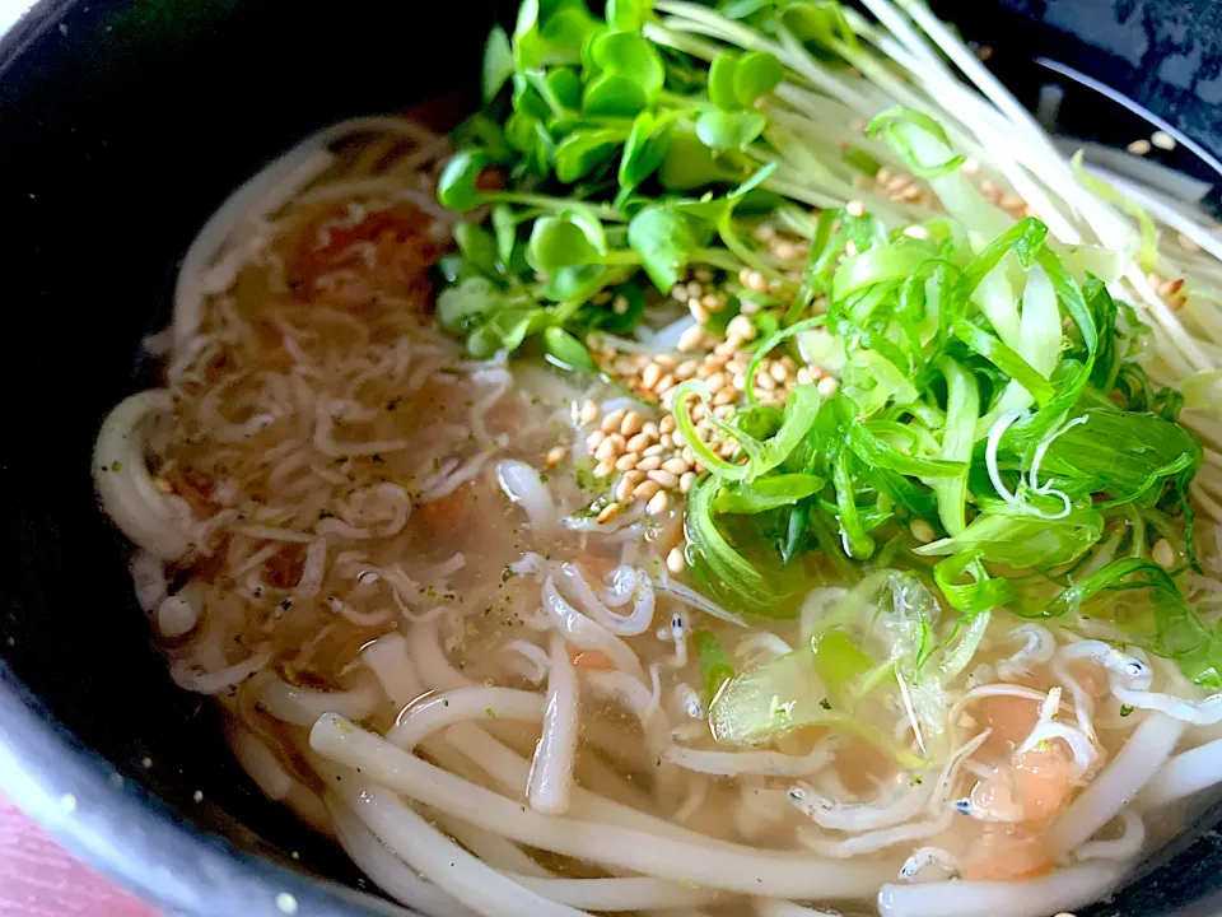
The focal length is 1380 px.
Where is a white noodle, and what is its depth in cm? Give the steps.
Location: (591, 833)
Opposite edges: (311, 741), (866, 894)
Size in the image = √((866 − 311)² + (894 − 741)²) = 576 px
Real size ≈ 7.0 cm
Depth = focal length × real size ÷ size in the image = 1380 × 7.0 ÷ 576 = 16.8 cm
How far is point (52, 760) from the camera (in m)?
0.14
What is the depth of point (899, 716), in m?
0.17
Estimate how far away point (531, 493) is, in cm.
19.6
